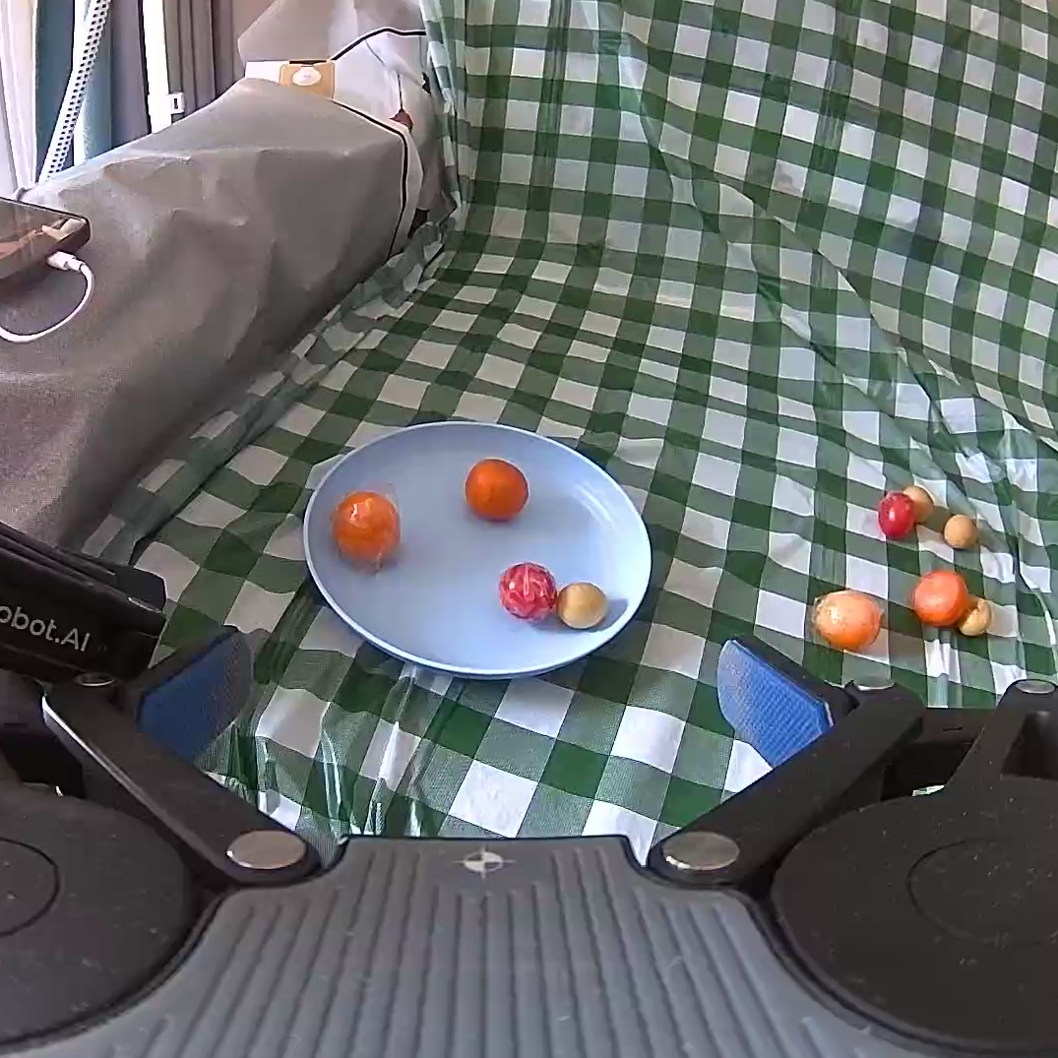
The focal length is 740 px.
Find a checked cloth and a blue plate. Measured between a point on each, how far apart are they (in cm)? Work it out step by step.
Checked cloth: at (786, 248), depth ≈ 63.0 cm
Blue plate: at (619, 533), depth ≈ 43.6 cm
Difference across the image ≈ 31.6 cm
Depth difference = 63.0 − 43.6 = 19.4 cm
Distance = √(difference across the image² + depth difference²) = √(31.6² + 19.4²) = 37.1 cm
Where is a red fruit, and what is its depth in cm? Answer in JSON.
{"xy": [528, 590], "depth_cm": 38.0}
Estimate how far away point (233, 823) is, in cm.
6.1
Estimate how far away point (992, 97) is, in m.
0.539
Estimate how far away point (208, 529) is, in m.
0.404
